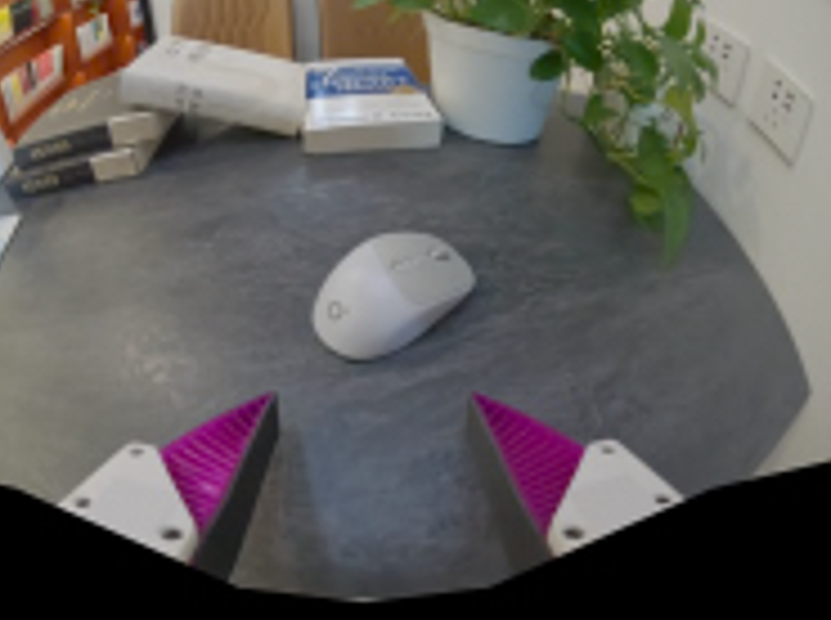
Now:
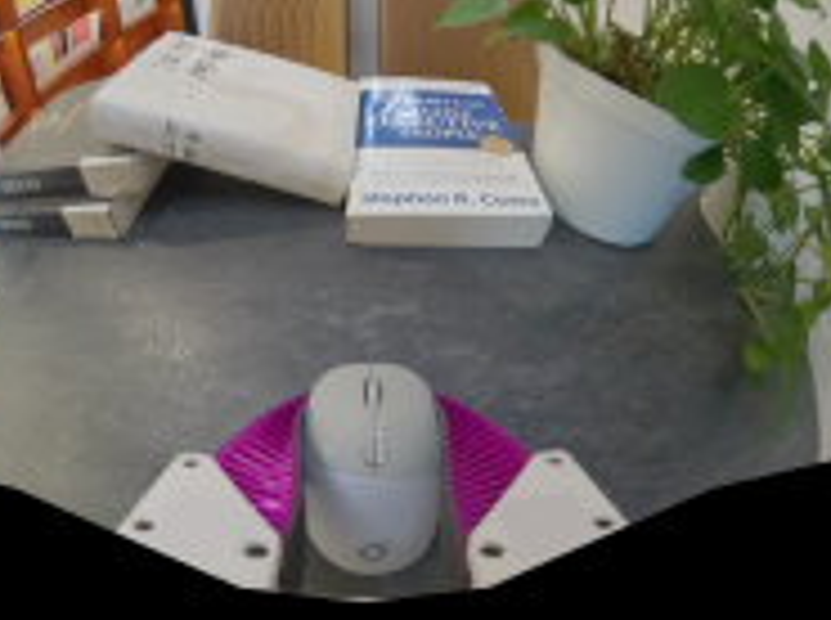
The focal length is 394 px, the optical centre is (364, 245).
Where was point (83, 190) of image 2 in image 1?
[107, 144]
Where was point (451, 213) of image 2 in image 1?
[371, 124]
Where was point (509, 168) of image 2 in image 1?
[413, 100]
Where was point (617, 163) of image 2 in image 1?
[481, 78]
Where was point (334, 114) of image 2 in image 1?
[289, 81]
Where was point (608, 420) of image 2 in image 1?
[501, 232]
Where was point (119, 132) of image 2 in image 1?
[143, 94]
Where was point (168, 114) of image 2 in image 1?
[180, 79]
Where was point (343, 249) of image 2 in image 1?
[300, 159]
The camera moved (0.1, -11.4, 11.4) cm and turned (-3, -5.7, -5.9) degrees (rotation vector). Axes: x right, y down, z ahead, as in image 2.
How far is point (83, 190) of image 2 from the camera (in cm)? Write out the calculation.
Same point in image 1: (107, 144)
Lens distortion: too large to triangulate
Depth by eye ≈ 26.4 cm
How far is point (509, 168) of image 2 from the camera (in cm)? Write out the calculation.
Same point in image 1: (413, 100)
Lens distortion: too large to triangulate
Depth by eye ≈ 28.0 cm
